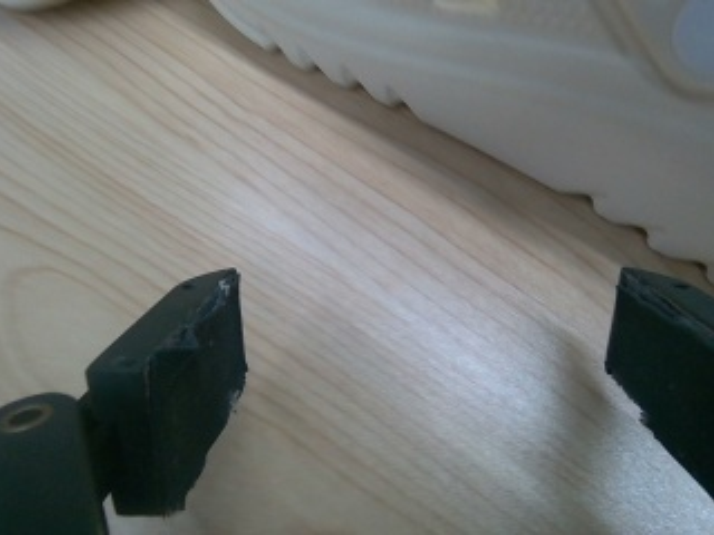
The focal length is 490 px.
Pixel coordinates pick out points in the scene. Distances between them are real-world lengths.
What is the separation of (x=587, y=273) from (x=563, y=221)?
0.051ft

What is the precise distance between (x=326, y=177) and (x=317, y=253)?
0.95 inches

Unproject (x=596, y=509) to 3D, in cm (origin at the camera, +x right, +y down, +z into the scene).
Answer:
(4.9, 5.0, 9.7)

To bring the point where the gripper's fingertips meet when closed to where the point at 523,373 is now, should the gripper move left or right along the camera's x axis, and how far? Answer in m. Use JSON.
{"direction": "right", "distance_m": 0.024}

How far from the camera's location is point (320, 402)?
11.1 centimetres

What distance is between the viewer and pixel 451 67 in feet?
0.40

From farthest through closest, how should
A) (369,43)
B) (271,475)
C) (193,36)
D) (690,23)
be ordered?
(193,36)
(369,43)
(271,475)
(690,23)

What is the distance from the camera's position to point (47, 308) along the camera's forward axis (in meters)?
0.13

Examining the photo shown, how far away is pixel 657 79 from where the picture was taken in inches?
3.52

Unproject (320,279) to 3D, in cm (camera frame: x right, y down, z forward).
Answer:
(-0.9, 0.3, 12.5)

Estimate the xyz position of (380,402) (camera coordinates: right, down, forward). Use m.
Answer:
(0.005, 0.031, 0.110)

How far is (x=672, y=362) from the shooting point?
7.2 centimetres

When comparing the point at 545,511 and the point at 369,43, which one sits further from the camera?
the point at 369,43

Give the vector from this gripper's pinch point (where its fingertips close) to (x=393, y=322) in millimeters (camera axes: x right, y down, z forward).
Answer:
(-6, 7, 6)

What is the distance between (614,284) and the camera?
0.386 ft

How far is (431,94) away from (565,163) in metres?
0.04

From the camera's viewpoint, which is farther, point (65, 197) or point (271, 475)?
point (65, 197)

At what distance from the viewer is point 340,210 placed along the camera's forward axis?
133 millimetres

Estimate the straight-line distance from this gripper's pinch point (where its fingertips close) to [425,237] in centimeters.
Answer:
2.2

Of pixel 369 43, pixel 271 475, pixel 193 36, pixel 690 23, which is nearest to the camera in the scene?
pixel 690 23

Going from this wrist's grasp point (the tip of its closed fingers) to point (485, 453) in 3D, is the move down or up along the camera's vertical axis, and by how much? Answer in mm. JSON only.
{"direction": "down", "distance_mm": 34}

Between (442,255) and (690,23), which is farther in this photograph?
(442,255)

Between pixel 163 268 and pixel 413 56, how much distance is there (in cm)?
8.6

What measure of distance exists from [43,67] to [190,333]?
5.74 inches

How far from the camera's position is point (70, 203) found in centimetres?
14.1

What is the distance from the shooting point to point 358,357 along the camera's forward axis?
0.12m

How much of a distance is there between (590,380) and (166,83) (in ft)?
0.50
